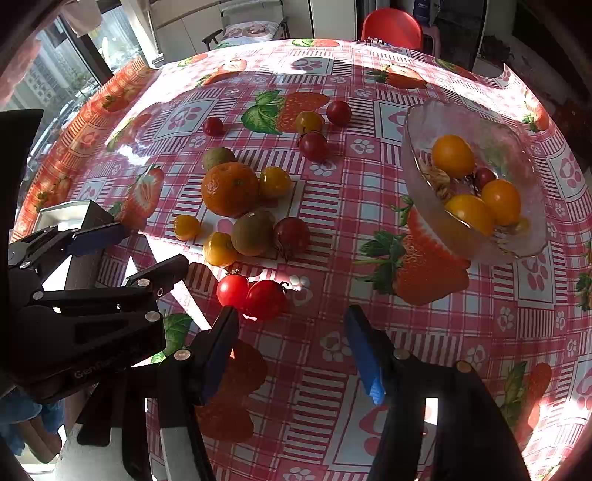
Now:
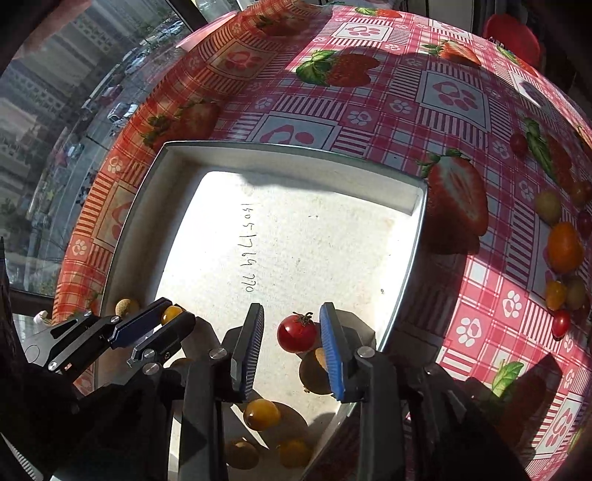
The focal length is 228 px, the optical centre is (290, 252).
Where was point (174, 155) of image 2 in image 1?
[45, 217]
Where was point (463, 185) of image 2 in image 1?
[147, 188]
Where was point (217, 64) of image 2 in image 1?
[74, 148]
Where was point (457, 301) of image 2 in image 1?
[126, 267]
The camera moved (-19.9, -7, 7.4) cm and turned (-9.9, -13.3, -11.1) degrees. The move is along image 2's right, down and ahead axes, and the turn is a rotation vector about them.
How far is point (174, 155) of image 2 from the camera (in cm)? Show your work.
Match in image 1: (45, 217)
Lens distortion: too large to triangulate
Estimated depth ≈ 17.7 cm
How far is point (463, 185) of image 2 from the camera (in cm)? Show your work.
Match in image 1: (147, 188)
Lens distortion: too large to triangulate
Estimated depth ≈ 12.1 cm
